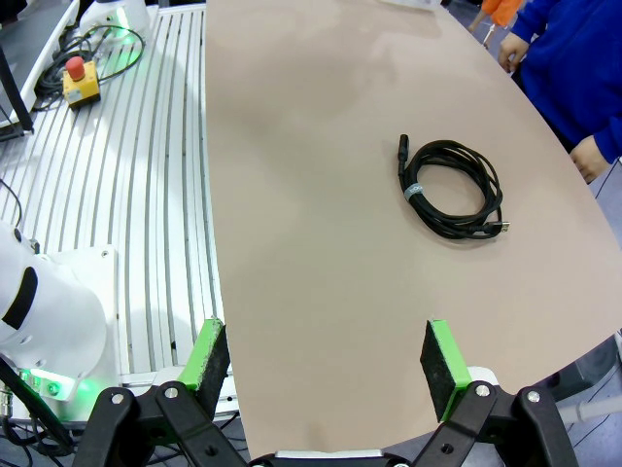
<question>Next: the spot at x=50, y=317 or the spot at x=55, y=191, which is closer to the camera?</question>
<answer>the spot at x=50, y=317</answer>
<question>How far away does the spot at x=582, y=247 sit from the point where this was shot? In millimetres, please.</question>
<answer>around 399 mm</answer>
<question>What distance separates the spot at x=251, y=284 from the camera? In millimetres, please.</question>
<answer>around 312 mm</answer>
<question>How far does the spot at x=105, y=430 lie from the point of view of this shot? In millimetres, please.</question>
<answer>around 73 mm</answer>
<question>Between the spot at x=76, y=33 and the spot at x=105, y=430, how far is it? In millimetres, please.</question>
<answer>around 1087 mm</answer>
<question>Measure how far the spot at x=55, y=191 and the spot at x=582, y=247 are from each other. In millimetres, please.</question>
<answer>around 844 mm</answer>
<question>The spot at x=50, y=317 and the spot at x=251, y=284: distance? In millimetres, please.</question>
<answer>around 218 mm</answer>
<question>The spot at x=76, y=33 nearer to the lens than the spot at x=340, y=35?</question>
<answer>no</answer>
